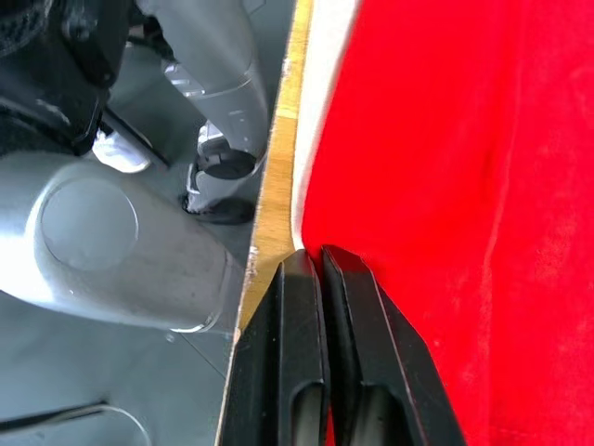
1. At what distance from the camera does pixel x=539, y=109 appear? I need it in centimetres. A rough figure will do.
12 centimetres
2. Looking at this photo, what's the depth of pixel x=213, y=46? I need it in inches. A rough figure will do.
14 inches
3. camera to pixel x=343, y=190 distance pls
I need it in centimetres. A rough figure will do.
11 centimetres
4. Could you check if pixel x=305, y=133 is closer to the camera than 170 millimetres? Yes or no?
yes
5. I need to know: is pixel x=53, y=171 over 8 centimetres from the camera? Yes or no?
yes
